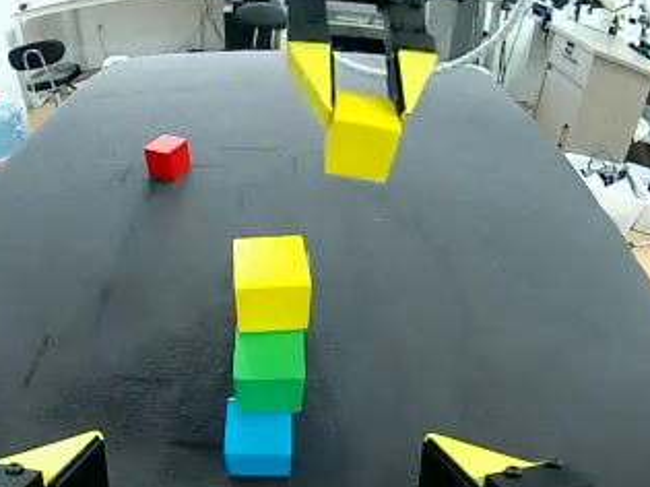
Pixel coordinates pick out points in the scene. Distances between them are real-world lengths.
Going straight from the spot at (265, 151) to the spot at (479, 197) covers 21.6 cm.
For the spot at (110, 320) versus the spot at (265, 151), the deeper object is the spot at (265, 151).
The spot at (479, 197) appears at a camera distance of 39.9 cm.
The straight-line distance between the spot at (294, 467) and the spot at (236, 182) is 26.0 cm.
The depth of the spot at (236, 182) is 38.5 cm.
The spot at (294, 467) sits 19.8 cm from the camera.
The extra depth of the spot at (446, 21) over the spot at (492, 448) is 233.2 cm.
